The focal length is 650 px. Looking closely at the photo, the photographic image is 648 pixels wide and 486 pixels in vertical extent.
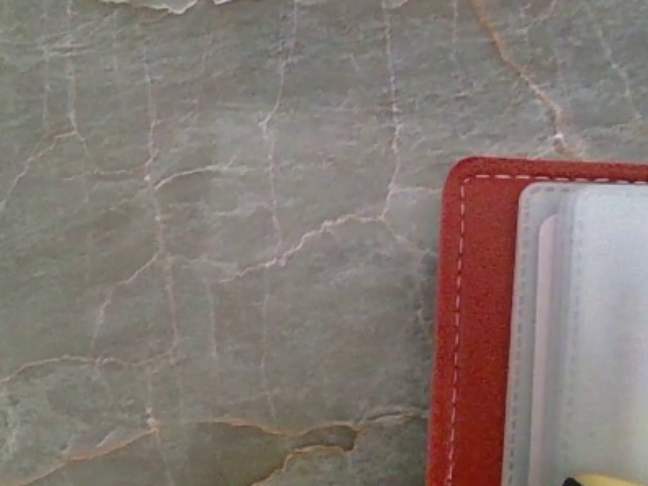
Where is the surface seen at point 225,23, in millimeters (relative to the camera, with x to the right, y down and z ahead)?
(-18, -40, 121)

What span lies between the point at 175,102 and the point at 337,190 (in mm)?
35

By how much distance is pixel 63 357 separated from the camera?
0.397ft

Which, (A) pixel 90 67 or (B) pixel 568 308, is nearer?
(B) pixel 568 308

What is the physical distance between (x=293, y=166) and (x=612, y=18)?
0.06 metres

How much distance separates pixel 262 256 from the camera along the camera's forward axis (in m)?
0.12

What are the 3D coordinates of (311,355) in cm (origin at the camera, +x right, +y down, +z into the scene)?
(-0.2, 2.0, 11.1)

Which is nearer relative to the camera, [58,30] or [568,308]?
[568,308]

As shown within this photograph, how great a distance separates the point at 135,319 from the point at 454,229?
0.06 meters

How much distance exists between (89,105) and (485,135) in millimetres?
74

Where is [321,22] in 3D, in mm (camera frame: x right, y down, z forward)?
(0, -39, 117)

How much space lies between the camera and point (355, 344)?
0.11 metres

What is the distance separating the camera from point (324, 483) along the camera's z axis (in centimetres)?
10.8

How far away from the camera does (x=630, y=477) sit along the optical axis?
0.294ft

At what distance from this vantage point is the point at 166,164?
0.395 feet

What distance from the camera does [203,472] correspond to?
0.11m

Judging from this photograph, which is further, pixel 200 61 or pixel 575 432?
pixel 200 61

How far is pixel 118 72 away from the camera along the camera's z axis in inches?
4.90

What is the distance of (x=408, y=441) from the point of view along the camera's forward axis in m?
0.11

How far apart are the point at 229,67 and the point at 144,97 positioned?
0.057ft

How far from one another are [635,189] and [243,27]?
7.3 cm
